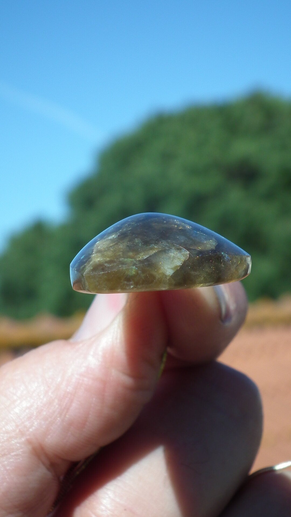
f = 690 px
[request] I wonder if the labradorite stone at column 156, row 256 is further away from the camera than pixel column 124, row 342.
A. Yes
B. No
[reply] B
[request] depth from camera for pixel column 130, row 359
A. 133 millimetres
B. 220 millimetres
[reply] A
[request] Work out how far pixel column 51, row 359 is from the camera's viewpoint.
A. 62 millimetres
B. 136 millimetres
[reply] B
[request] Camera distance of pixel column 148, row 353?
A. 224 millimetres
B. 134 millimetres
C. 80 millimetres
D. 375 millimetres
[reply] B
